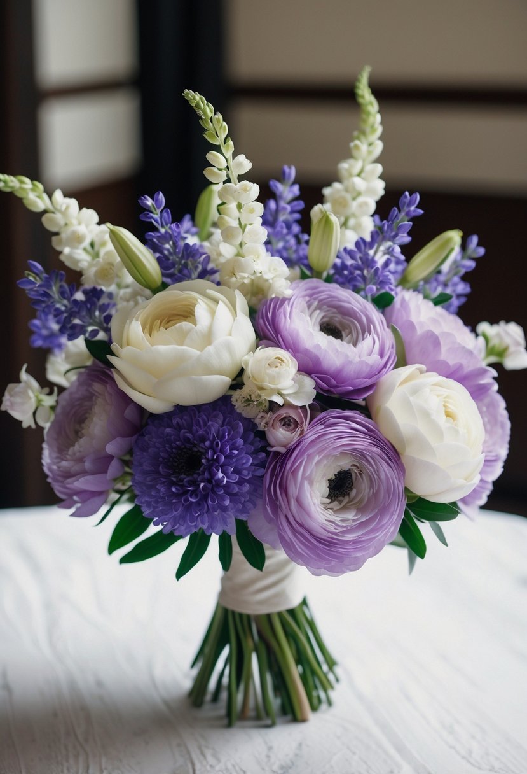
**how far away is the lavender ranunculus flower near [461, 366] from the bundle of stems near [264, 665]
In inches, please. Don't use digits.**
nine inches

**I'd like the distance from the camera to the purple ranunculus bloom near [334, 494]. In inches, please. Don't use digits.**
twenty-seven inches

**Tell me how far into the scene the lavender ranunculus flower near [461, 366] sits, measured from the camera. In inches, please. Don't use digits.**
twenty-eight inches

